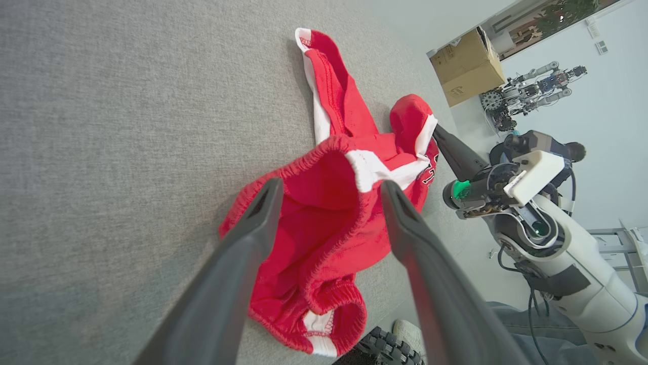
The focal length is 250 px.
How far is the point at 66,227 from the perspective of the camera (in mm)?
102

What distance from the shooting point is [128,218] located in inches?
4.73

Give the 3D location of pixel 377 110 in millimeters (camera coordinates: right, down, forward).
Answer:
(68, -81, 314)

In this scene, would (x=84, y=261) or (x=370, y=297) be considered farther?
(x=370, y=297)

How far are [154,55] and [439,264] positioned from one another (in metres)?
0.183

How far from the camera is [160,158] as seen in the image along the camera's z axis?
136mm

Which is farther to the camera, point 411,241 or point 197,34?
point 197,34

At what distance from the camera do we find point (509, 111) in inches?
90.75

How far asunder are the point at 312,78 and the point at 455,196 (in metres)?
0.209

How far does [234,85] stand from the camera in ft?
0.586

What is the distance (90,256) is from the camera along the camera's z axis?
10.7 cm

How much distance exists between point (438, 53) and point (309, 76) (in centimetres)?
114.5

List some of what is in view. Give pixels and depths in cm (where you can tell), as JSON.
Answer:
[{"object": "shorts", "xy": [324, 238]}, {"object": "shoe", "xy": [407, 331], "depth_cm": 67.7}, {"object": "cardboard box", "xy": [466, 66], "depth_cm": 104.1}]

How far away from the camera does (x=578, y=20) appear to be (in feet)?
7.530

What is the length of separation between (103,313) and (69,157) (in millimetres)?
73

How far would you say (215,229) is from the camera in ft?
0.492

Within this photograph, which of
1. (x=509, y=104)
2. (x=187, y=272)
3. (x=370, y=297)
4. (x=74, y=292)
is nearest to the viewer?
(x=74, y=292)

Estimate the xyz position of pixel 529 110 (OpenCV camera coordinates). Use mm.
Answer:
(1960, -608, 2286)
